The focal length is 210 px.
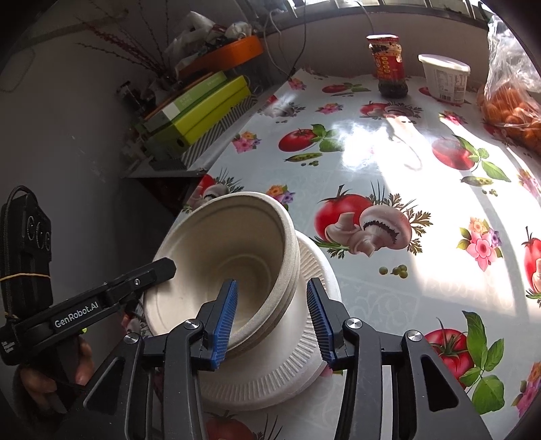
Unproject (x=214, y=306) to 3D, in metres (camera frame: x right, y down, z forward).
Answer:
(-0.027, 0.037, 0.093)

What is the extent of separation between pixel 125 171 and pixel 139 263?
49.2 centimetres

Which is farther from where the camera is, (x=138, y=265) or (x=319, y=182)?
(x=138, y=265)

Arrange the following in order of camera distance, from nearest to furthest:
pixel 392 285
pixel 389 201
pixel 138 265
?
pixel 392 285
pixel 389 201
pixel 138 265

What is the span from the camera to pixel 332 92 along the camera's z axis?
40.6 cm

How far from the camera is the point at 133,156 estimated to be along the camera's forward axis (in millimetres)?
782

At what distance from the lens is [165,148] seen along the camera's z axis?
501 mm

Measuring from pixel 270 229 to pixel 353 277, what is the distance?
82mm

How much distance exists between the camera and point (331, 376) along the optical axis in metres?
0.125

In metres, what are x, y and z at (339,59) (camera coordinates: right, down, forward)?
(0.206, -0.507, 0.439)

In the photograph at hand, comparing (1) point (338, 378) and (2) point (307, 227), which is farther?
(2) point (307, 227)

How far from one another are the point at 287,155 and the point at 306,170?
0.189 feet

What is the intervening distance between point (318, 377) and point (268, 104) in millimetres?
485

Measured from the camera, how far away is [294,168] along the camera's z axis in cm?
28.3

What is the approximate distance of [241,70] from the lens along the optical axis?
1.661 ft

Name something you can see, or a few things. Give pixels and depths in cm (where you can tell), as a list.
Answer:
- white tub (443,81)
- red sauce jar (389,64)
- floral tablecloth (423,190): 17.8 cm

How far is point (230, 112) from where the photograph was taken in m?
0.496

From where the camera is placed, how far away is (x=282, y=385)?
0.111 m
